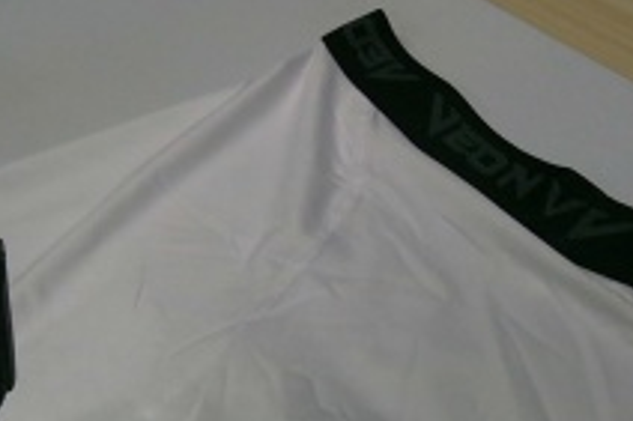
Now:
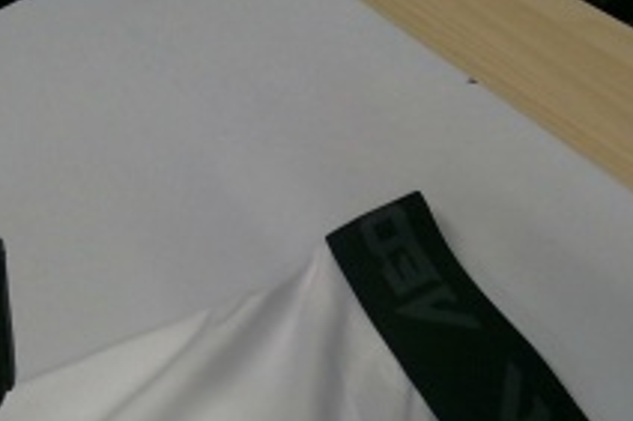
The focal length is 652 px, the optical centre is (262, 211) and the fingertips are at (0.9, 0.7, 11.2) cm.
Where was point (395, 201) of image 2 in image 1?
[365, 15]
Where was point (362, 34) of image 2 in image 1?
out of view
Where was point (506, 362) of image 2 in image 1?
[434, 94]
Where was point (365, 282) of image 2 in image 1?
[346, 61]
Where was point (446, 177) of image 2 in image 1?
[398, 9]
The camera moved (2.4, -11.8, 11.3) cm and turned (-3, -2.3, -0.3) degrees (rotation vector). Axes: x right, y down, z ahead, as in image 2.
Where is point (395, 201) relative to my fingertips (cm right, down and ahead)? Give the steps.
Match in image 1: (365, 15)
Lens distortion: small
Corrected for the turn = (365, 15) rotated by (3, 2.3, 0.3) degrees = (395, -24)
Shift in y = -24 - 201 = -225 px
Pixels from centre = -24 - 211 = -235 px
Depth = (focal length * move down - pixels from centre * move ahead) / shift = (652 * (-11.8) - (-235) * 11.3) / (-225) = (-7693.6 - (-2655.5)) / (-225) = -5038.1 / (-225) = 22.4 cm
Right of the camera = (x - centre x) * depth / focal length = (395 - 262) * 22.4 / 652 = 4.6 cm
Down from the camera = (y - centre y) * depth / focal length = (201 - 211) * 22.4 / 652 = -0.3 cm
Offset = (right, down, depth) - fingertips = (4.6, -0.3, 22.4) - (0.9, 0.7, 11.2) = (3.7, -1.0, 11.2) cm
Would closing now pinch that exact spot? no
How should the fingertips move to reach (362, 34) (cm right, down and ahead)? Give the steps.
Match in image 1: out of view, so can't triangulate
Estimated depth ~ 29.8 cm
Right of the camera = (x - centre x) * depth / focal length = (362 - 262) * 29.8 / 652 = 4.6 cm
Down from the camera = (y - centre y) * depth / focal length = (34 - 211) * 29.8 / 652 = -8.1 cm
Offset = (right, down, depth) - fingertips = (4.6, -8.1, 29.8) - (0.9, 0.7, 11.2) = (3.7, -8.8, 18.6) cm
Would closing now pinch that exact spot? no
